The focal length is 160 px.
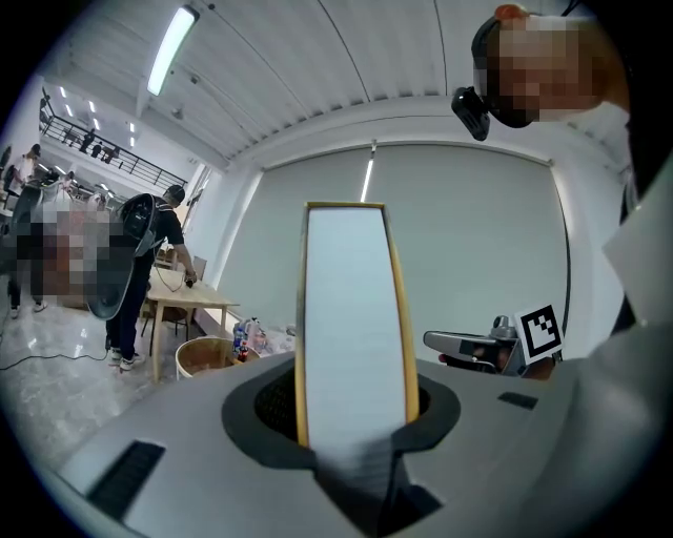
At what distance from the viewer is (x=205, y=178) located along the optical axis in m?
4.136

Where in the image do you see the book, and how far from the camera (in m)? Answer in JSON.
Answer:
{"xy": [354, 315], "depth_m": 0.070}

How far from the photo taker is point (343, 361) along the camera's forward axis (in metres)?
0.064

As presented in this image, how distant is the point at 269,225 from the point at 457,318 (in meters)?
1.936

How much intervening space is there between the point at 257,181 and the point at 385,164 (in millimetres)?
1853

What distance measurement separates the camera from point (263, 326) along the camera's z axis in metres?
1.358

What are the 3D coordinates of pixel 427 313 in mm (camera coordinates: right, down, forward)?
(562, 280, 920)

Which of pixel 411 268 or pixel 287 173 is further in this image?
pixel 287 173

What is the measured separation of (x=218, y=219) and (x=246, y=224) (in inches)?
24.07

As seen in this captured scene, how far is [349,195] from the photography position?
4.397 ft

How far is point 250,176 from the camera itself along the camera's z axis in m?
1.952

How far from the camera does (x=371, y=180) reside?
1.274m

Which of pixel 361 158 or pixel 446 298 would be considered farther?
pixel 361 158

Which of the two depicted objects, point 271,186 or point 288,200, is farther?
point 271,186

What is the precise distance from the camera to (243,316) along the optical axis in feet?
5.243

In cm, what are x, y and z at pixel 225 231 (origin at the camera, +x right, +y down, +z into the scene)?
(-151.5, -51.1, 182.7)

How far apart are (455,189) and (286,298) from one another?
1.671 metres

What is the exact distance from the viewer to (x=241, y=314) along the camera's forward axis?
162.0cm
